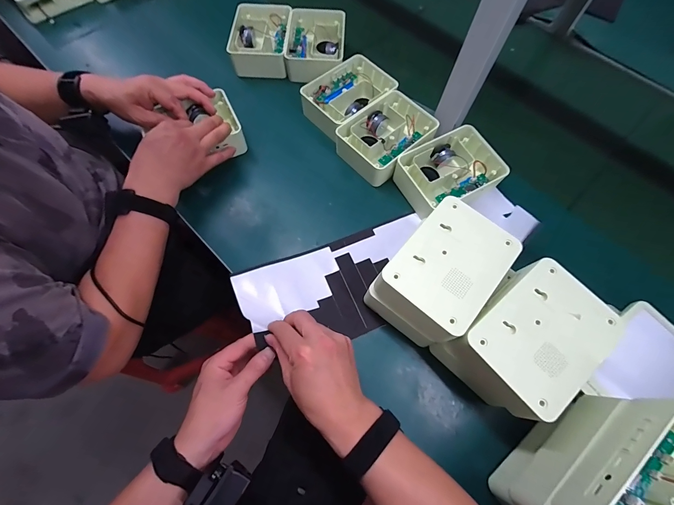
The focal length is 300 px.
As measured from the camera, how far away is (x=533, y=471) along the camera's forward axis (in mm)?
292

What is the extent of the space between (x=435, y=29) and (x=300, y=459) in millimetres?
893

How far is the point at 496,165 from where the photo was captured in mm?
469

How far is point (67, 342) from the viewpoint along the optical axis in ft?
0.99

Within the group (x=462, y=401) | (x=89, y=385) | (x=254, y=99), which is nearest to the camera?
(x=462, y=401)

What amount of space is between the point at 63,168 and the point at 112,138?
0.12 meters

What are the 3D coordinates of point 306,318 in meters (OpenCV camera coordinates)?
(-0.033, 0.073, 0.336)

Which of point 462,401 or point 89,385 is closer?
point 462,401

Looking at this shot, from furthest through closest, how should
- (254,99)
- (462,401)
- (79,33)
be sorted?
(79,33)
(254,99)
(462,401)

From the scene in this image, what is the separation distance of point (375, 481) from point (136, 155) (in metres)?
0.46

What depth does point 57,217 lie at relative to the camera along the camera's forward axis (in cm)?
34.7

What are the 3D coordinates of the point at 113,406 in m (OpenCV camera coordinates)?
(-0.836, 0.577, 1.142)

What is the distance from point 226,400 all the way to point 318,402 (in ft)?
0.37

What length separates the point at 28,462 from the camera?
0.99 m

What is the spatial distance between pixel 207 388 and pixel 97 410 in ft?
3.75

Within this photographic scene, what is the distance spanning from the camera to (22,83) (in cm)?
48.3

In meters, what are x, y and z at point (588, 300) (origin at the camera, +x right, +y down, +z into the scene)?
(0.261, 0.050, 0.316)

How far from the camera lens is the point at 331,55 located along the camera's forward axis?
56.6 cm

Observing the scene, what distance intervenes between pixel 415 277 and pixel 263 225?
0.26m

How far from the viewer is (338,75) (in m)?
0.54

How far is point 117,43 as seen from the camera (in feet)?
2.16

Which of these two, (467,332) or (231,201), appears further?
(231,201)

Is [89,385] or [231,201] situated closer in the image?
[231,201]
